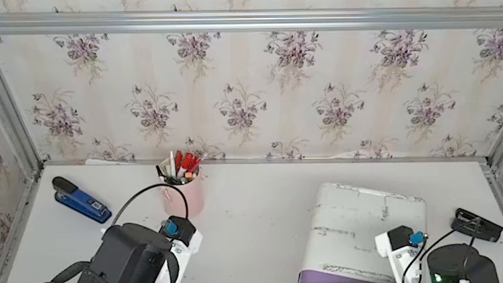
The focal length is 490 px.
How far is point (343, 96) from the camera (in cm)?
114.4
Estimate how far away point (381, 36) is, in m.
1.032
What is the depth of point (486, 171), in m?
1.247
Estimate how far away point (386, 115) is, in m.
1.187
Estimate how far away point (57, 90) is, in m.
1.108
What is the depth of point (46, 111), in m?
1.144
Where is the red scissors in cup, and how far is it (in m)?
(187, 162), 1.062 m
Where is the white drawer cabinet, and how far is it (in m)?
(346, 222), 0.824 m
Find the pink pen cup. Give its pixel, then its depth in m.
(193, 190), 1.051 m
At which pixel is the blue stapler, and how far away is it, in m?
(68, 194), 1.115 m
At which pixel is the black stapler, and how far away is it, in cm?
(464, 220), 109.3 cm
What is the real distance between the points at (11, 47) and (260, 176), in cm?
61.4
